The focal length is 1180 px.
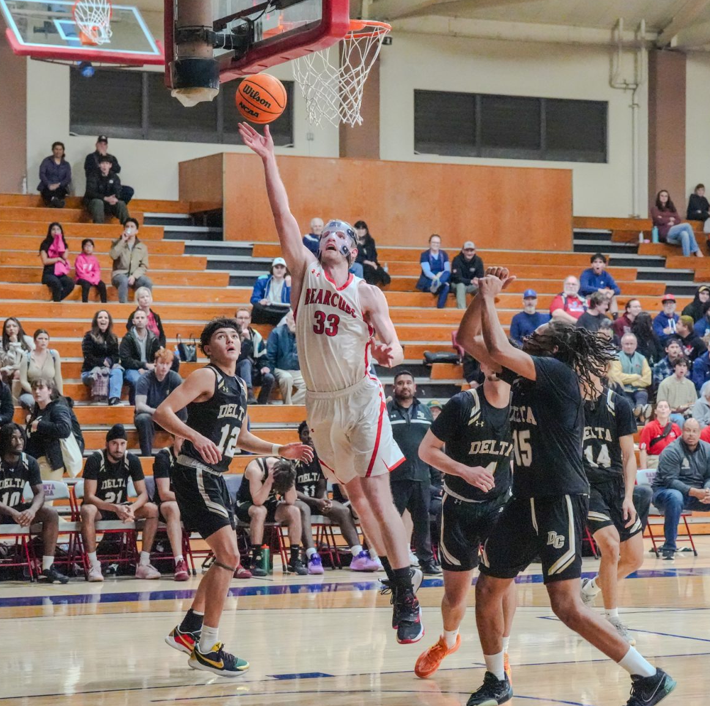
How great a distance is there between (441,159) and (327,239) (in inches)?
673

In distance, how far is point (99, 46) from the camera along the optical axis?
11965mm

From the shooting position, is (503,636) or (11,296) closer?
(503,636)

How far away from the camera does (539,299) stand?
61.9ft

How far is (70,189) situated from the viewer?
2042 centimetres

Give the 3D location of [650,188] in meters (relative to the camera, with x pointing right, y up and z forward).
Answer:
(6.05, 3.37, 24.20)

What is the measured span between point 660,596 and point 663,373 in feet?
23.0

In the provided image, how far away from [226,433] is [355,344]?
3.42 feet

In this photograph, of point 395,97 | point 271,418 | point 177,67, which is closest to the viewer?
point 177,67

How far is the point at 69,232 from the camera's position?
18.0 m

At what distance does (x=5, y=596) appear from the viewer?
10.0 meters

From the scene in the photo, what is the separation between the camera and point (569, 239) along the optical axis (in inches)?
859

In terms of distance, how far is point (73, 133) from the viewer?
67.9 feet

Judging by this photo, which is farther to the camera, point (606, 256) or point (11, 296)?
point (606, 256)

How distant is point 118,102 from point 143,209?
7.33 ft

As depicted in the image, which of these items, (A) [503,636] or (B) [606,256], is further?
(B) [606,256]

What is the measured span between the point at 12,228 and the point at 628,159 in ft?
41.5

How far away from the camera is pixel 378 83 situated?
22503 mm

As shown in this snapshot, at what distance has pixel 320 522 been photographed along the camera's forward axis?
1214 centimetres

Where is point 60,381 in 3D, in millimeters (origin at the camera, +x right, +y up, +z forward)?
(-3304, -316, 13282)

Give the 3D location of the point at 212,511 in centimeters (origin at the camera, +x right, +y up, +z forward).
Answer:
(-80, -89, 662)

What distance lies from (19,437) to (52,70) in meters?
11.0

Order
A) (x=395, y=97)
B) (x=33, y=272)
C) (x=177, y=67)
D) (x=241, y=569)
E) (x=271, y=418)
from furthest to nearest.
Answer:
(x=395, y=97) > (x=33, y=272) > (x=271, y=418) > (x=241, y=569) > (x=177, y=67)
